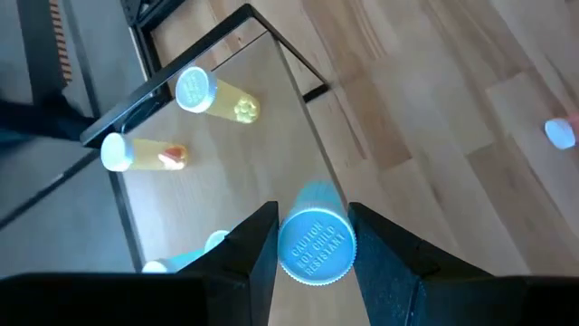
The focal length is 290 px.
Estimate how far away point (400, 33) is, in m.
0.322
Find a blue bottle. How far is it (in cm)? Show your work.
Pixel: (316, 244)
Edge pixels: (277, 249), (349, 221)
Apparent size = √((349 - 277)² + (249 - 221)²) = 77 px
Physical size ≈ 2.3 cm
Depth = focal length × physical size / apparent size = 290 × 2.3 / 77 = 8.7 cm
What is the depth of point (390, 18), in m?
0.327
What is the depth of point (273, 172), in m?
0.217
